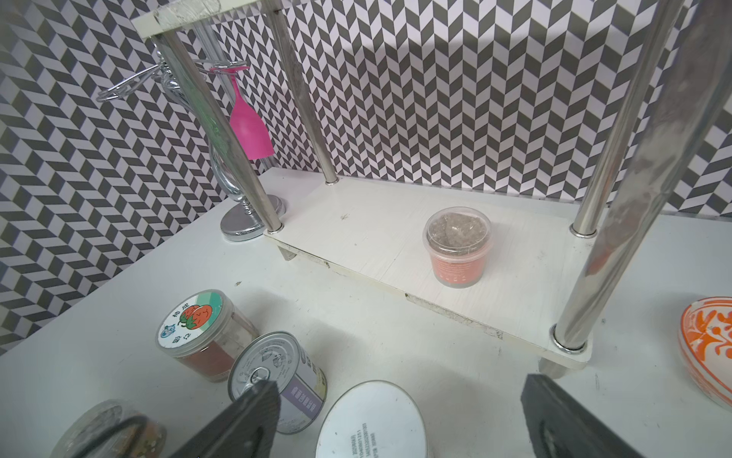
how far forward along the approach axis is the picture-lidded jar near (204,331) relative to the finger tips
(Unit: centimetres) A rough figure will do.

That'd be 15 cm.

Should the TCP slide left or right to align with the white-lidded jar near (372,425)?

The answer is left.

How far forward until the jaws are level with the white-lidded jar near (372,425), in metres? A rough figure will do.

It's 0.05 m.

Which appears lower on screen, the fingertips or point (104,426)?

Point (104,426) is lower in the shot.

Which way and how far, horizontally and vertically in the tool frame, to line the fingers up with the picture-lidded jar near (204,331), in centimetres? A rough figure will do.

Move the gripper 21 cm to the left and 13 cm down.

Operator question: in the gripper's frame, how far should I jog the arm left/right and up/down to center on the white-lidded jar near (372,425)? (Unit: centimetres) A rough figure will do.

The sideways and vertical offset from the gripper's axis to the white-lidded jar near (372,425) is 1 cm to the left and 11 cm down.

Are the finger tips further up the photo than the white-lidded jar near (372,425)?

Yes.

